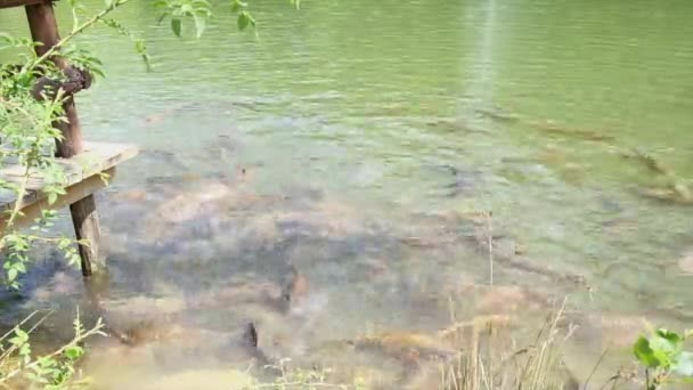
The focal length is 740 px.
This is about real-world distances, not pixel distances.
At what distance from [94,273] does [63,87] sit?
1.15m

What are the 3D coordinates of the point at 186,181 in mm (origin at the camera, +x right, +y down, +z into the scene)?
(-1201, -98, 5512)

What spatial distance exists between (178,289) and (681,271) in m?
2.77

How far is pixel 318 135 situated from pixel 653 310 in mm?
3587

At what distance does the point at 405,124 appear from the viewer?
6945mm

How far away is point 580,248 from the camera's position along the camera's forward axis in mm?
4383

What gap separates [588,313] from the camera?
12.1 feet

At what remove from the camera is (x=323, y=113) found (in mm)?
7289

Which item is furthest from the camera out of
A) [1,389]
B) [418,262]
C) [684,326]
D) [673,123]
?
[673,123]

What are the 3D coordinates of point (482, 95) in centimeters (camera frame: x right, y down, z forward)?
(149, -109, 804)

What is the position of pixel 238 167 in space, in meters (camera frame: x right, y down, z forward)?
(-0.85, -0.22, 5.82)

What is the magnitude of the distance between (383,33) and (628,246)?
26.3ft

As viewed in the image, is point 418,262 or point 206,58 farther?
point 206,58

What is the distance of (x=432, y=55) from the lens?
32.9 feet

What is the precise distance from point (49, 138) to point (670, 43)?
993 cm

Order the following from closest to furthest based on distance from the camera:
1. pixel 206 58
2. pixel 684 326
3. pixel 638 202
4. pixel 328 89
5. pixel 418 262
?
pixel 684 326
pixel 418 262
pixel 638 202
pixel 328 89
pixel 206 58

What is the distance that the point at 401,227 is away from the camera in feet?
15.3

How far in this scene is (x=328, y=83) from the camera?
336 inches

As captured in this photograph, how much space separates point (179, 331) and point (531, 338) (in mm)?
1676

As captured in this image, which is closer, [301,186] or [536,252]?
[536,252]

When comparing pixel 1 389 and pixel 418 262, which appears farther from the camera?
pixel 418 262

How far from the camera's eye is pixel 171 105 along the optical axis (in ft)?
25.5

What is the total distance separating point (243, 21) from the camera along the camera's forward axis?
1899mm
